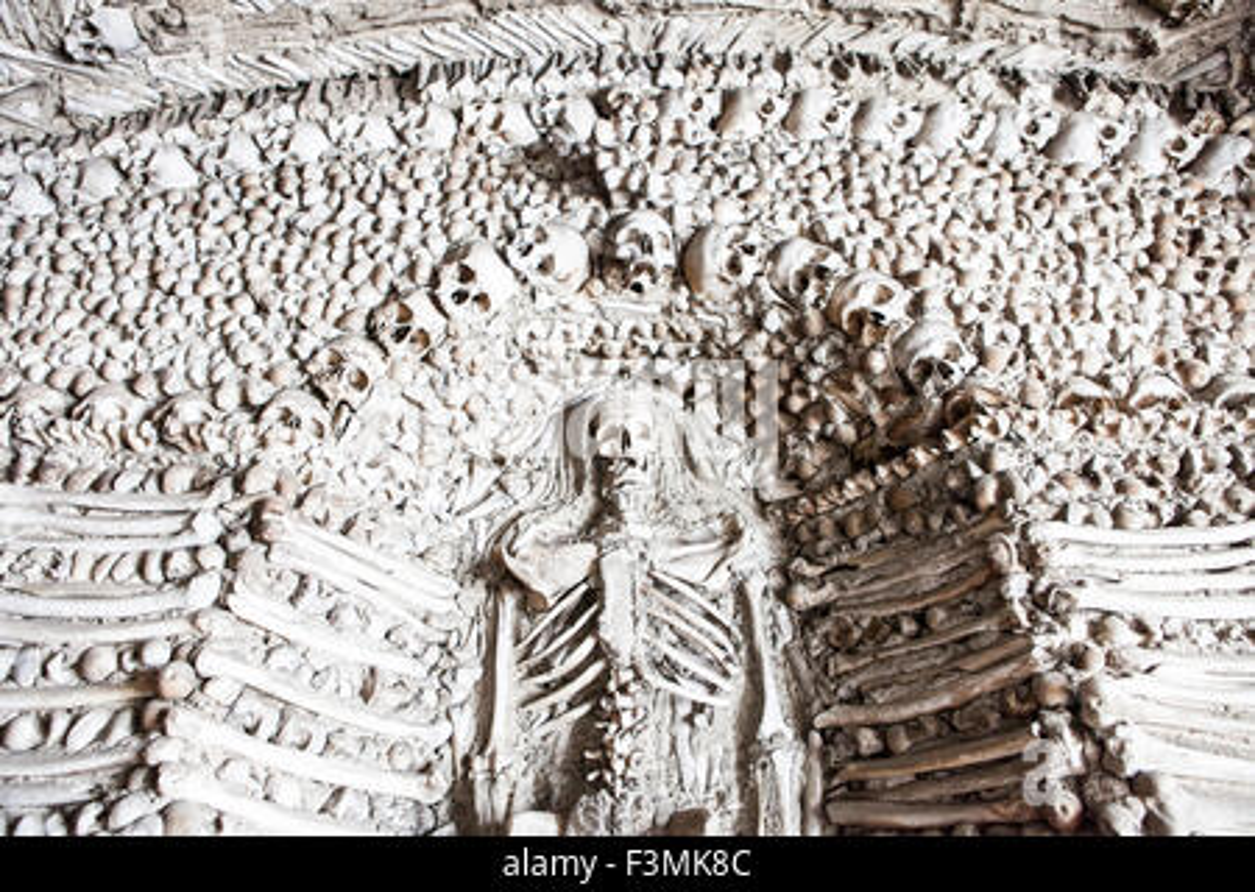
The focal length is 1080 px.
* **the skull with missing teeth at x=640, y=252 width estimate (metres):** 0.140
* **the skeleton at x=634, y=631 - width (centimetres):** 42.8
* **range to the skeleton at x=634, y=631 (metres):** 1.682
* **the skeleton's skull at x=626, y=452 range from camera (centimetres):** 184.2
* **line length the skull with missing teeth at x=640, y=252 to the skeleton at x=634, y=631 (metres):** 0.645
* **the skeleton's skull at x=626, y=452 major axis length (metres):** 0.201
